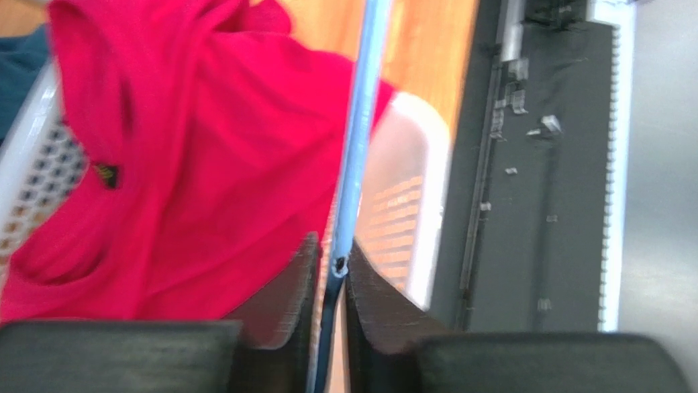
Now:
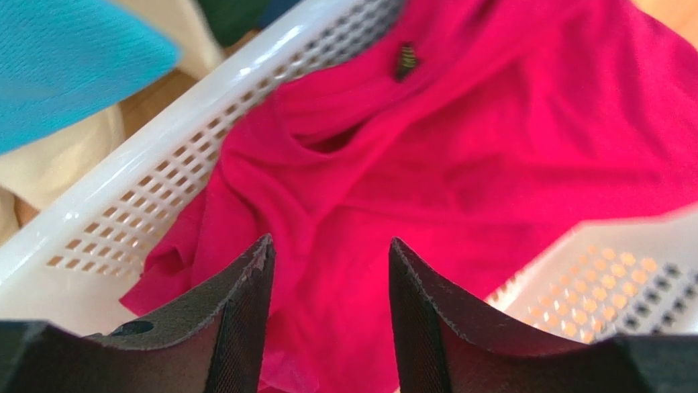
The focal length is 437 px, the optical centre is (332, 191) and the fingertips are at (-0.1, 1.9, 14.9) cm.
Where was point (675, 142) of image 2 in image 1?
[321, 105]
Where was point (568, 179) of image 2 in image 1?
[286, 171]
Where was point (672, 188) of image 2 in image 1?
[344, 134]
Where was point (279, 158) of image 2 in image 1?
[58, 301]
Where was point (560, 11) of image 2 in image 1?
[183, 73]
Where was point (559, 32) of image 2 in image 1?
[199, 82]
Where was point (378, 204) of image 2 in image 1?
[173, 279]
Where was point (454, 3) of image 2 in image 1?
[101, 117]
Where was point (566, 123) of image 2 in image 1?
[253, 138]
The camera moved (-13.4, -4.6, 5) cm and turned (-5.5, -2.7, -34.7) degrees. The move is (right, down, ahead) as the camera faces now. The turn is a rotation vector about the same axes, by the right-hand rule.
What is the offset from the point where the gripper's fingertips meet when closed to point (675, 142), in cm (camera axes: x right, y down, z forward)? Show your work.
Match in image 1: (321, 105)
Lens distortion: small
With the camera's turn undone = (321, 105) rotated by (5.5, 2.7, 34.7) degrees = (405, 78)
Parallax in x = 405 - 675 = -270 px
Pixels from centre = 405 - 332 = 73 px
Depth = (focal length * move right - pixels from centre * move ahead) / parallax = (437 * (-13.4) - 73 * 5) / (-270) = (-5855.8 - 365) / (-270) = -6220.8 / (-270) = 23.0 cm
Right of the camera ≈ 18.3 cm
Down from the camera ≈ -2.6 cm
From the fingertips = (right, down, depth) - fingertips = (18.3, -2.6, 23.0) - (-0.1, 1.9, 14.9) = (18.4, -4.5, 8.1) cm
Between the fingers? no
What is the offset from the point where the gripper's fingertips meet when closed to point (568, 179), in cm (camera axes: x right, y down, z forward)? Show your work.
Match in image 1: (286, 171)
Lens distortion: small
With the camera's turn undone = (286, 171) rotated by (5.5, 2.7, 34.7) degrees = (337, 114)
Parallax in x = 337 - 568 = -231 px
Pixels from centre = 337 - 332 = 5 px
Depth = (focal length * move right - pixels from centre * move ahead) / parallax = (437 * (-13.4) - 5 * 5) / (-231) = (-5855.8 - 25) / (-231) = -5880.8 / (-231) = 25.5 cm
Right of the camera = (x - centre x) * depth / focal length = (568 - 332) * 25.5 / 437 = 13.8 cm
Down from the camera = (y - centre y) * depth / focal length = (179 - 191) * 25.5 / 437 = -0.7 cm
From the fingertips = (right, down, depth) - fingertips = (13.8, -0.7, 25.5) - (-0.1, 1.9, 14.9) = (13.9, -2.6, 10.6) cm
Between the fingers? no
